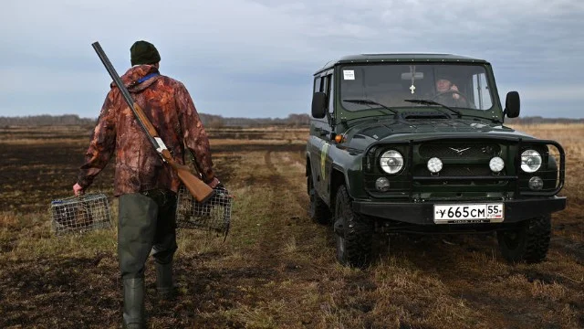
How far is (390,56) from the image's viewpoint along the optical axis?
6258mm

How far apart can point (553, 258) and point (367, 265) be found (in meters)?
2.05

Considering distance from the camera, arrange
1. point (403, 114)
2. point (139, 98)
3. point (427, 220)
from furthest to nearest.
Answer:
point (403, 114)
point (427, 220)
point (139, 98)

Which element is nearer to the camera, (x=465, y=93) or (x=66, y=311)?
(x=66, y=311)

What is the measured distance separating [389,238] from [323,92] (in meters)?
2.00

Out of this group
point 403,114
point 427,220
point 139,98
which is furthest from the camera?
point 403,114

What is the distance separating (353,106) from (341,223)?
1.58m

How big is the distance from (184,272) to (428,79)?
11.2ft

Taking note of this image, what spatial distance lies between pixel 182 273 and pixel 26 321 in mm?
1545

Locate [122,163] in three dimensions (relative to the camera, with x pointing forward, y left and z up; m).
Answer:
(3.64, 1.18, 0.01)

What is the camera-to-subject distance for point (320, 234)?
7.11 meters

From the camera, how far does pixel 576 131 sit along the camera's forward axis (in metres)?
51.1

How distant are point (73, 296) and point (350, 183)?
8.57 feet

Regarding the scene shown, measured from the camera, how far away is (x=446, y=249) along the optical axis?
6.10m

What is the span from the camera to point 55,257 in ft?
19.6

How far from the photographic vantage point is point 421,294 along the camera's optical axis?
170 inches

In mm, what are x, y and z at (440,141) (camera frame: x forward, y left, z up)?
(4473, -1271, 199)

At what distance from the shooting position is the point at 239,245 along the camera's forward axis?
6.51 meters

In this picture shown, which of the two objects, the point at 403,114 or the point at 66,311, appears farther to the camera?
the point at 403,114

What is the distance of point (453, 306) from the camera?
400cm

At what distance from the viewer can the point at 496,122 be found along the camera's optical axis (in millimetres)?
5781

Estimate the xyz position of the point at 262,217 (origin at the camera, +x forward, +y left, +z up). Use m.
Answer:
(8.62, 0.49, -0.87)

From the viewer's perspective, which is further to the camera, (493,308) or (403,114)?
(403,114)
